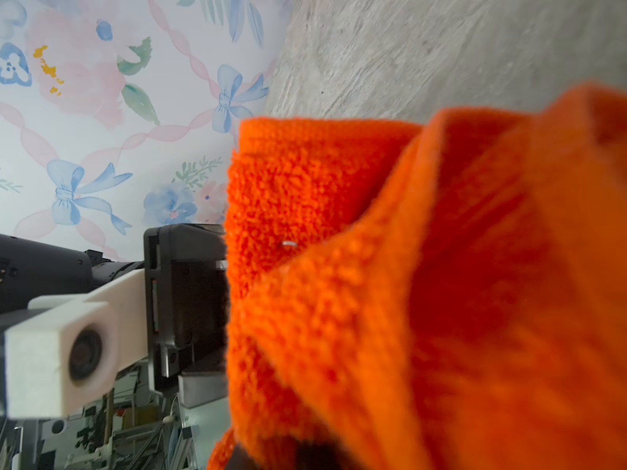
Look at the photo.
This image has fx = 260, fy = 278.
Quick one: depth of point [151, 96] in centimeters? Just the number.
54.4
Quick one: depth of point [316, 230] in centimeters? Just the number.
6.6
Quick one: depth of point [24, 67] in centimeters? Just the number.
41.6
Quick one: depth of point [66, 403] in centimeters? Just the number.
8.4
Quick one: depth of point [41, 266] in centimeters? Just the number.
15.6
Quick one: depth of point [10, 102] in centimeters? Just the number.
42.1
Depth to point [78, 332], please. Use centimeters. Just the number.
9.0
Tell me the distance between point [316, 230] and point [24, 67]. Use centimeters. Just the number.
68.4
